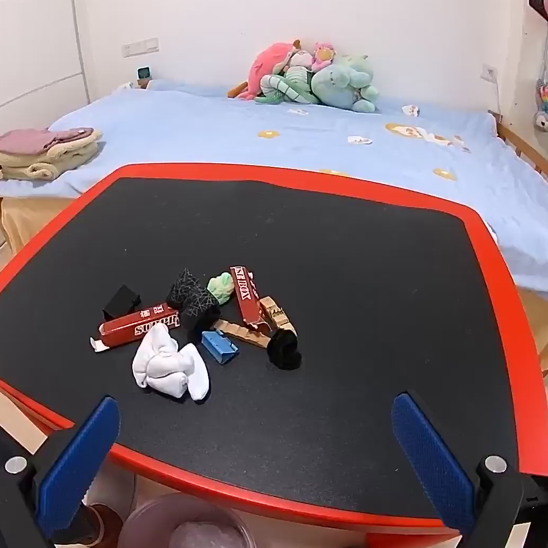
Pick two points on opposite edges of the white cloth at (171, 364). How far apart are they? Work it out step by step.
Actual size ≈ 6.7 cm
Edge pixels: (138, 348), (209, 384)
Size in the image = √((209 − 138)² + (384 − 348)²) = 80 px
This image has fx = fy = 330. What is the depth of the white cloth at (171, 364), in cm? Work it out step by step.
Distance = focal length × actual size ÷ size in the image = 330 × 6.7 ÷ 80 = 27.6 cm
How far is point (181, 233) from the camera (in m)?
0.43
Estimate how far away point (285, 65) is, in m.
1.18
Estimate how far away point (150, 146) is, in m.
0.87
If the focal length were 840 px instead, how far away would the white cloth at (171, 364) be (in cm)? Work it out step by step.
Distance = focal length × actual size ÷ size in the image = 840 × 6.7 ÷ 80 = 70.3 cm
